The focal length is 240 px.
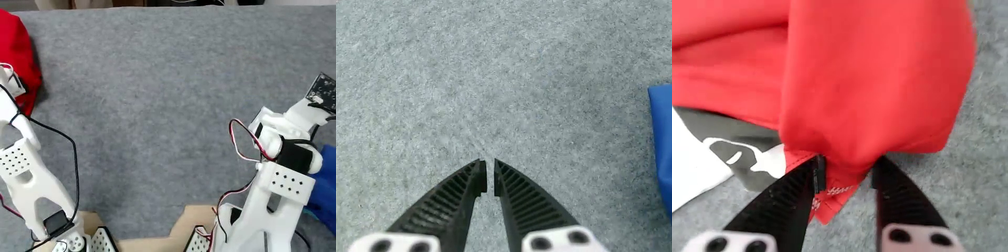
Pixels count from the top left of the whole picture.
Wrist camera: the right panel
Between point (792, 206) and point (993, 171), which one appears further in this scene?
point (993, 171)

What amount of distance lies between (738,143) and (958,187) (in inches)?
5.59

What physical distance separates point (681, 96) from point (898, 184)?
14.6 cm

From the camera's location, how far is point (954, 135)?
15.1 cm

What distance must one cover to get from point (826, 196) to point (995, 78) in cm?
12.5

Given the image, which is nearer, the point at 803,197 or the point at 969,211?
the point at 803,197

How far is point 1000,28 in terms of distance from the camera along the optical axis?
0.463 feet

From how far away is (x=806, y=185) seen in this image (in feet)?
0.356

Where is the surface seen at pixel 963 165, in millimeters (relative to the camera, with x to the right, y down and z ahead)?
(82, 27, 152)

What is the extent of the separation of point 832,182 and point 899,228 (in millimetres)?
66

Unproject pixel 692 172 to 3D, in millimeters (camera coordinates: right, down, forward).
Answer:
(-92, 32, 157)

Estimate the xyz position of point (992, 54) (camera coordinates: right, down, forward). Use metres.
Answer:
(0.096, -0.042, 0.145)

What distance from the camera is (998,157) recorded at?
151 millimetres

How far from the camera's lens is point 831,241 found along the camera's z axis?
0.527 feet

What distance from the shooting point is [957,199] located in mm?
154

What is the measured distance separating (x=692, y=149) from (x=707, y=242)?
4.05 inches

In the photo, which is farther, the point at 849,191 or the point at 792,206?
the point at 849,191

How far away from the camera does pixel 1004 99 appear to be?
0.148m

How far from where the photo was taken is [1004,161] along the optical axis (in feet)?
0.498

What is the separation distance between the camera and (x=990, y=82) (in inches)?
5.75

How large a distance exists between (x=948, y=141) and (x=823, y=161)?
81mm
